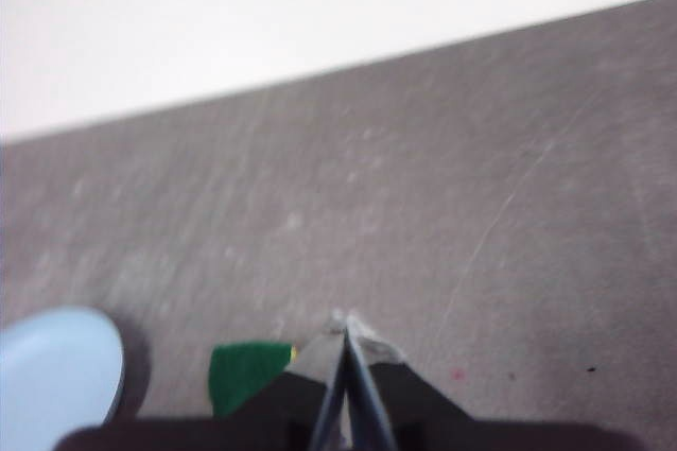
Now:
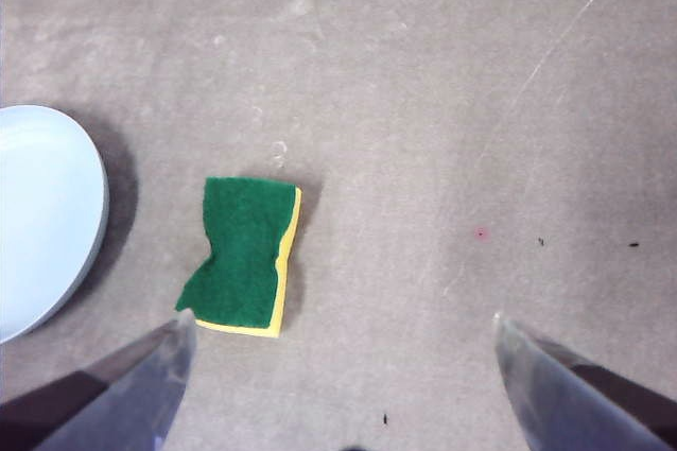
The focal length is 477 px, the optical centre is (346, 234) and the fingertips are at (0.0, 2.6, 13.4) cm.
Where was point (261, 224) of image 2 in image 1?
[260, 379]
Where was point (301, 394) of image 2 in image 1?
out of view
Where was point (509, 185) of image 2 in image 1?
[476, 331]
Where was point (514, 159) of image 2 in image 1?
[475, 311]
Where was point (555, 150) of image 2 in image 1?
[507, 300]
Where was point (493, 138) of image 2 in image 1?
[455, 297]
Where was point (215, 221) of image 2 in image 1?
[219, 383]
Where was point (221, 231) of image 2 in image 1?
[224, 391]
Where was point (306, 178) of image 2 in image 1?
[300, 345]
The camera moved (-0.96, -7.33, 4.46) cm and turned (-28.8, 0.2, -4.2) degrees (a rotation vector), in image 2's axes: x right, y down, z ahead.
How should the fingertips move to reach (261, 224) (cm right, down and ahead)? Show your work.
Match in image 1: (260, 379)
Lens distortion: small
Corrected for the turn = (260, 379) rotated by (28.8, -0.2, 4.2) degrees = (259, 127)
Disparity in y = 127 - 224 = -97 px
Pixels from centre = 127 - 234 = -107 px
Depth = (focal length · move down - pixels from centre · move ahead) / disparity = (477 · (-7.33) - (-107) · 4.46) / (-97) = (-3496.41 - (-477.22)) / (-97) = -3019.19 / (-97) = 31.1 cm
Right of the camera = (x - centre x) · depth / focal length = (261 - 346) · 31.1 / 477 = -5.5 cm
Down from the camera = (y - centre y) · depth / focal length = (224 - 234) · 31.1 / 477 = -0.7 cm
From the fingertips = (right, down, depth) - fingertips = (-5.5, -0.7, 31.1) - (0.0, 2.6, 13.4) = (-5.5, -3.3, 17.7) cm
Is that point where the fingertips would close? no
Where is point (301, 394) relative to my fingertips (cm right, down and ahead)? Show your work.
Match in image 1: out of view, so can't triangulate
Depth by eye ≈ 31.2 cm
Right of the camera = (x - centre x) · depth / focal length = (301 - 346) · 31.2 / 477 = -2.9 cm
Down from the camera = (y - centre y) · depth / focal length = (394 - 234) · 31.2 / 477 = 10.5 cm
From the fingertips = (right, down, depth) - fingertips = (-2.9, 10.5, 31.2) - (0.0, 2.6, 13.4) = (-2.9, 7.9, 17.8) cm
Is that point where the fingertips would close? no
